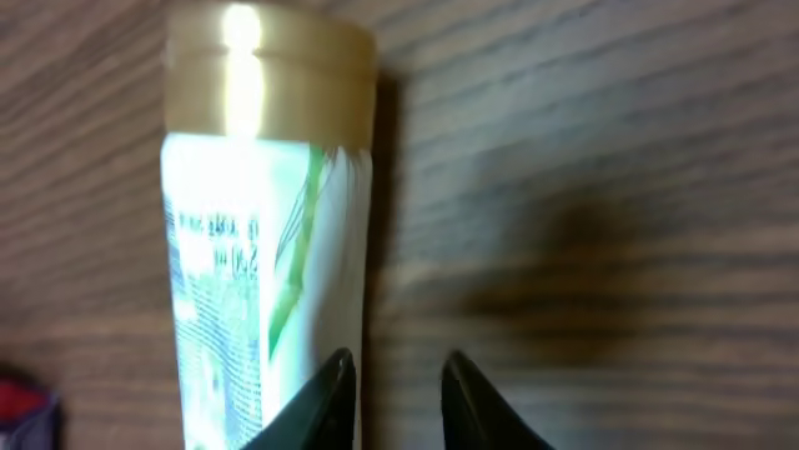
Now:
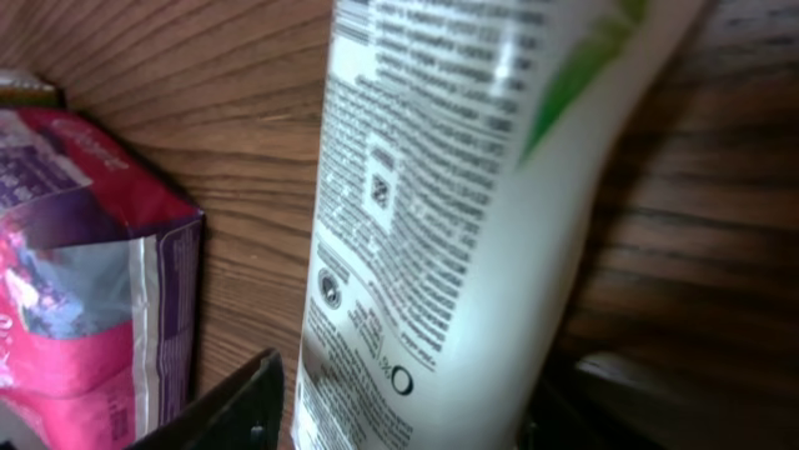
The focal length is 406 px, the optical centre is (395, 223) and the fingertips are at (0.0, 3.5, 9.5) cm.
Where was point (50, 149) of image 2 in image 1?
out of view
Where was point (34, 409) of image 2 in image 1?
out of view
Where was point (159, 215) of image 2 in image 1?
[5, 417]
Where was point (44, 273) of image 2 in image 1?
out of view
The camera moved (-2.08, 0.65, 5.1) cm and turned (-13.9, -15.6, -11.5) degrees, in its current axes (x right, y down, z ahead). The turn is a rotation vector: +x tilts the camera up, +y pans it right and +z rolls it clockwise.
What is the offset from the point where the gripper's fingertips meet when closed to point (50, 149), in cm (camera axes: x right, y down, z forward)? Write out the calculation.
Match in image 1: out of view, so can't triangulate
Depth ≈ 15.5 cm
Right of the camera ≈ -13.4 cm
Down from the camera ≈ -2.9 cm
From the fingertips = (right, down, depth) - fingertips = (-13.4, -2.9, 15.5) - (0.0, 3.5, 9.5) = (-13.4, -6.4, 6.0) cm
Between the fingers? no
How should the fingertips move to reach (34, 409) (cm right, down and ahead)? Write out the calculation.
Match in image 1: out of view, so can't triangulate
Depth ≈ 15.5 cm
Right of the camera ≈ -13.9 cm
Down from the camera ≈ 7.2 cm
From the fingertips = (right, down, depth) - fingertips = (-13.9, 7.2, 15.5) - (0.0, 3.5, 9.5) = (-13.9, 3.7, 6.0) cm
Between the fingers? no
